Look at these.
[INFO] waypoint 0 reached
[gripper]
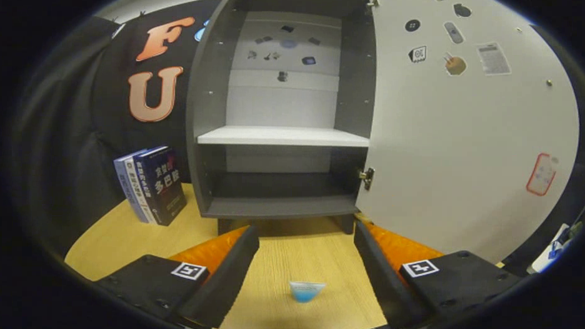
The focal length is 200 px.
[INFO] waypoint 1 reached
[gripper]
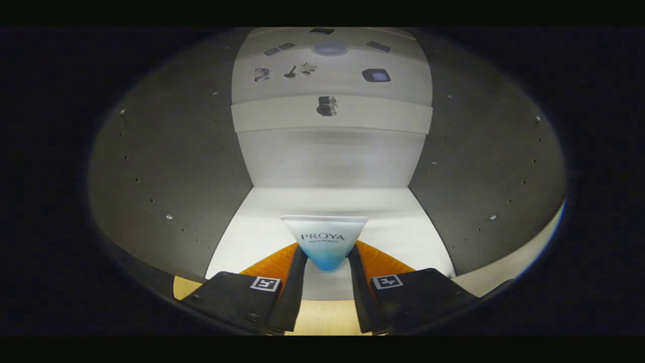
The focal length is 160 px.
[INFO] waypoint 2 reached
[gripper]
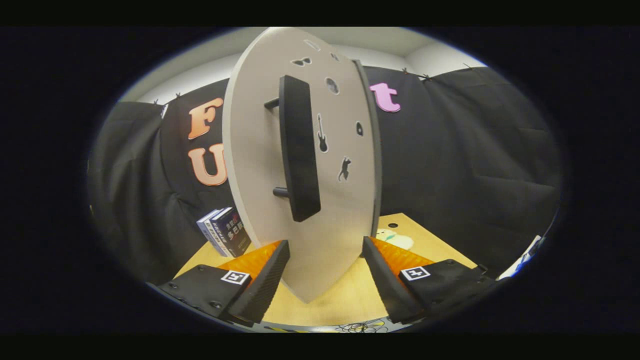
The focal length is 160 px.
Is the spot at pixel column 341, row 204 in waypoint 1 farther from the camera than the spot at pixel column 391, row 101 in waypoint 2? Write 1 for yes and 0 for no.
0
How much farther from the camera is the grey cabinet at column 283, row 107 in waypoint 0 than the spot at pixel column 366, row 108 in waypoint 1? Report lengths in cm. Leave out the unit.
38.9
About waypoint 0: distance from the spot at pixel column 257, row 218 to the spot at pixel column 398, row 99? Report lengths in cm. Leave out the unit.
45.8
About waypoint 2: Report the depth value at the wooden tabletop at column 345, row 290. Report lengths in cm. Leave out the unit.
45.7
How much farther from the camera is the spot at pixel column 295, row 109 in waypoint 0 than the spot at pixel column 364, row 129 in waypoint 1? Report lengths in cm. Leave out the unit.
37.1
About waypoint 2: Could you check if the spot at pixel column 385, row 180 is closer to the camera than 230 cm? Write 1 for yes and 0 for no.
1
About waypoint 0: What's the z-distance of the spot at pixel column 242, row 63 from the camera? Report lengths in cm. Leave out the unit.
58.8
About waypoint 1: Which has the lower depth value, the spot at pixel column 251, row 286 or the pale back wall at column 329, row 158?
spot at pixel column 251, row 286
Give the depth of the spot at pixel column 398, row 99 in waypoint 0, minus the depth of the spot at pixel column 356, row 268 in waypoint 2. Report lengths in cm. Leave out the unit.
-22.8
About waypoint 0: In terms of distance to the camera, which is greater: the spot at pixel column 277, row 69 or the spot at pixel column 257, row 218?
spot at pixel column 277, row 69
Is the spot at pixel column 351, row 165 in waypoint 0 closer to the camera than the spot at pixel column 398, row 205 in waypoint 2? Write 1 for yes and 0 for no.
1
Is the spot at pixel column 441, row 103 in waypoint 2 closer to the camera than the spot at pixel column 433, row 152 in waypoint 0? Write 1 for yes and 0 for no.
0
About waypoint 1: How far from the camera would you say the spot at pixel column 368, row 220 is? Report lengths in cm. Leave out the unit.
27.5
